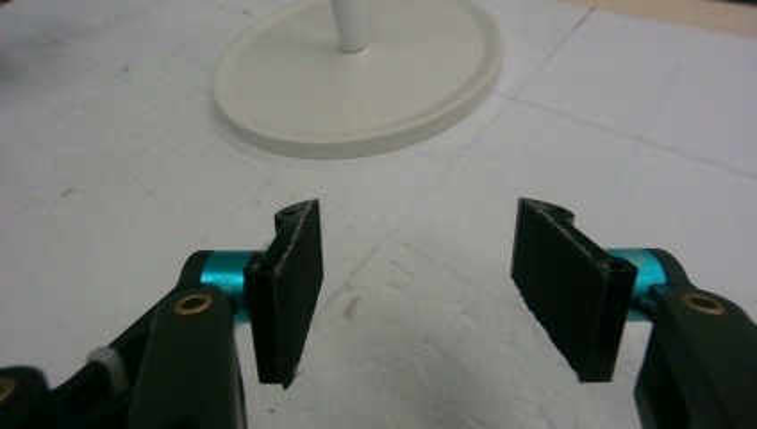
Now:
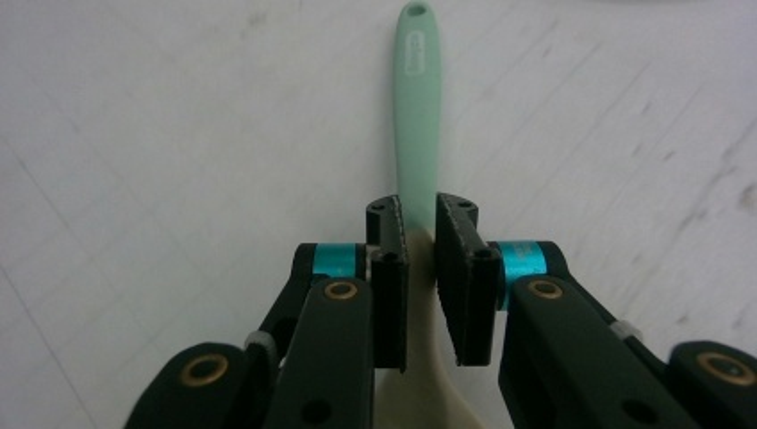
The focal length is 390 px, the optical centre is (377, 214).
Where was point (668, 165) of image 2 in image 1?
hidden
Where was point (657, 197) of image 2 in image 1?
hidden
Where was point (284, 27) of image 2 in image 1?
[84, 200]
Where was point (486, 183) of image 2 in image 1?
hidden
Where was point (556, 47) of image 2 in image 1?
[261, 202]
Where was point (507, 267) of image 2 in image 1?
on the gripper
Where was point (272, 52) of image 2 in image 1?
[68, 220]
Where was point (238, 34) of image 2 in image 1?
[50, 207]
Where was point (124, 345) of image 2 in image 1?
out of view
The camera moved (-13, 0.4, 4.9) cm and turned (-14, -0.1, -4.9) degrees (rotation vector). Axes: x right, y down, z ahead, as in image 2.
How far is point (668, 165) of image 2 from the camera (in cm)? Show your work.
In image 1: hidden, so can't triangulate
Estimated depth ≈ 12.8 cm
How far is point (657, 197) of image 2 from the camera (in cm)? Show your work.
In image 1: hidden, so can't triangulate
Estimated depth ≈ 12.4 cm
